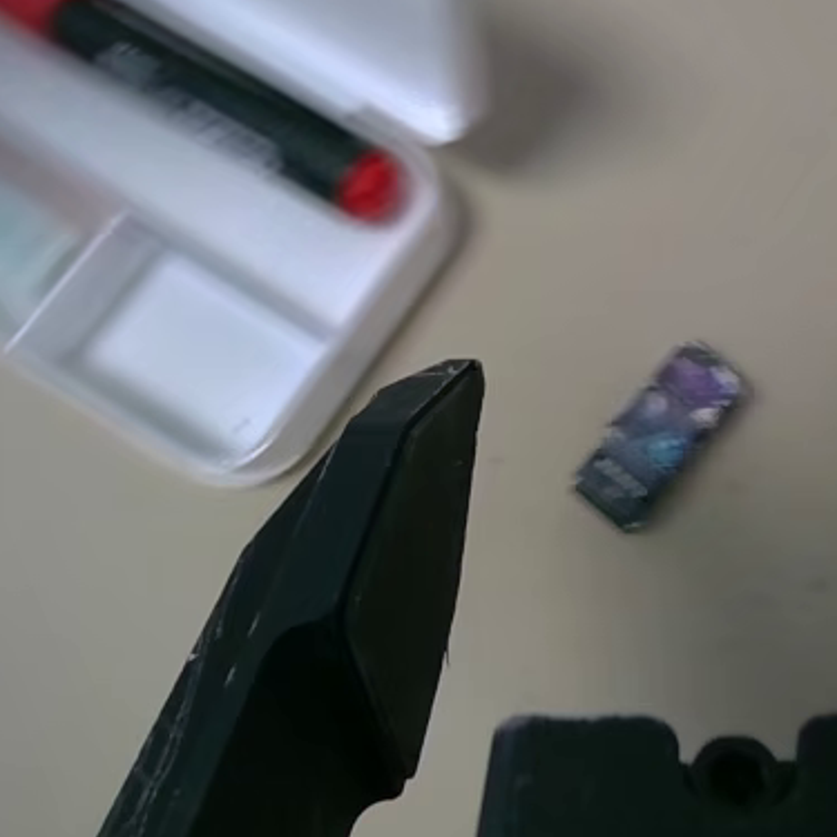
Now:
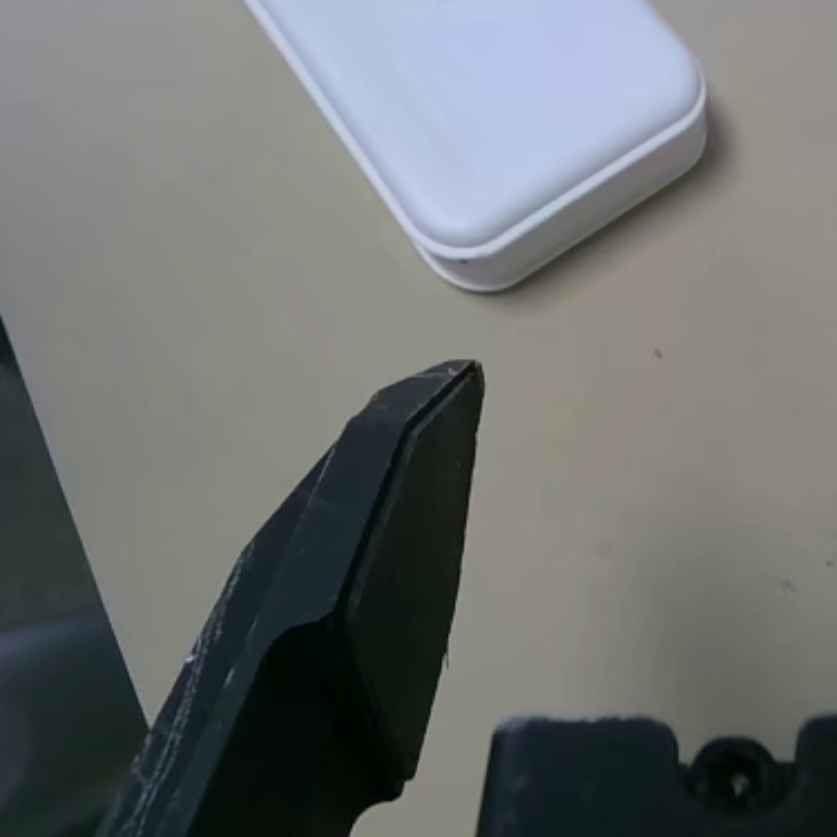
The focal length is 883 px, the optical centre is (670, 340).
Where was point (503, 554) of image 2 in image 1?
hidden
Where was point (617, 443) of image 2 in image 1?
[487, 580]
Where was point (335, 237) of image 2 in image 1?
[72, 487]
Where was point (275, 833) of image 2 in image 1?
on the gripper
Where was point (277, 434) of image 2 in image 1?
[97, 746]
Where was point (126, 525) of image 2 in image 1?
out of view
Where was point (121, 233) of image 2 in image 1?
out of view
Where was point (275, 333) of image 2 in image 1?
[45, 630]
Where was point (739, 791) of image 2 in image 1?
on the gripper
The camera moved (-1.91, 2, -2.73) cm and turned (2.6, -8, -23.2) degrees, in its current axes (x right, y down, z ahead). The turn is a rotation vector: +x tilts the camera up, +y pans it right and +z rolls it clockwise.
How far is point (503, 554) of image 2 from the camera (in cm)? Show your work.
Same point in image 1: hidden, so can't triangulate
Depth ≈ 21.0 cm
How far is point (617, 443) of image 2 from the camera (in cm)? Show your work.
Same point in image 1: (487, 580)
Lens distortion: small
Corrected for the turn = (487, 580) rotated by (-2.6, 8, 23.2) degrees = (522, 549)
Shift in y = 549 - 443 = 106 px
Pixels from centre = 549 - 340 = 209 px
Depth = (focal length * move down - pixels from centre * move ahead) / shift = (883 * 2 - 209 * (-2.73)) / 106 = (1766 - (-570.57)) / 106 = 2336.57 / 106 = 22.0 cm
